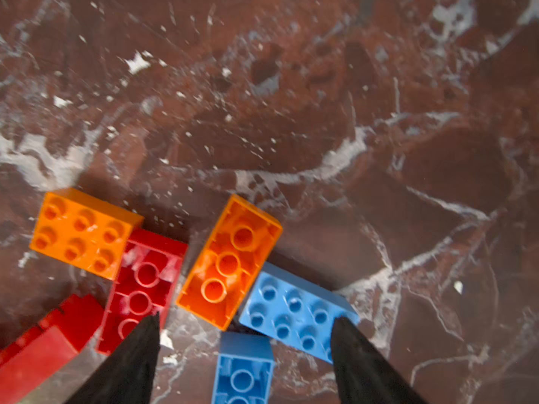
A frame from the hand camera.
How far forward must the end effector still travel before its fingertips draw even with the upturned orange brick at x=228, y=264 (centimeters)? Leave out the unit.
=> 4.8
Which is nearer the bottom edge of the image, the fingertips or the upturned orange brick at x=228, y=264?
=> the fingertips
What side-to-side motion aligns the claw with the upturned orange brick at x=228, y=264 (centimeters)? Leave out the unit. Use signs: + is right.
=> -0.6
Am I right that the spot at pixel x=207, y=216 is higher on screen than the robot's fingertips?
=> yes
